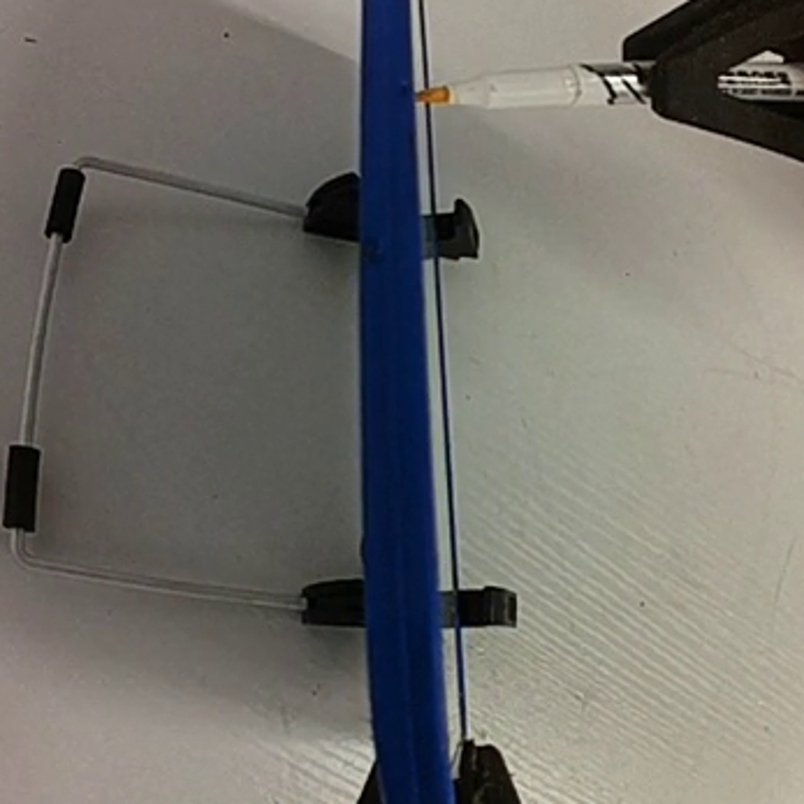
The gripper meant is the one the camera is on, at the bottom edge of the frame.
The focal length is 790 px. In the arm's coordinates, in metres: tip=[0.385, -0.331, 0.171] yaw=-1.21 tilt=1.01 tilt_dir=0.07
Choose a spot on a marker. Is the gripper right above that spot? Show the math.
Marker: pixel (587, 84)
Spot straight below the gripper: (240, 760)
Error right in the image: about 0.032 m
Error up in the image: about 0.135 m
Image right, in the arm's axes = (cos(yaw), sin(yaw)) = (cos(-1.21), sin(-1.21)) = (0.353, -0.936)
Image up, in the arm's axes = (-sin(yaw), cos(yaw)) = (0.936, 0.353)
Move = error right * image right + error up * image up = 0.032 * (0.353, -0.936) + 0.135 * (0.936, 0.353) = (0.138, 0.018) m
Goal = tip + move = (0.385, -0.331) + (0.138, 0.018) = (0.523, -0.313) m
Length of the move = sqrt(0.138^2 + 0.018^2) = 0.139 m
Lined up (within 0.02 m)? 0.139 >= 0.02, so no
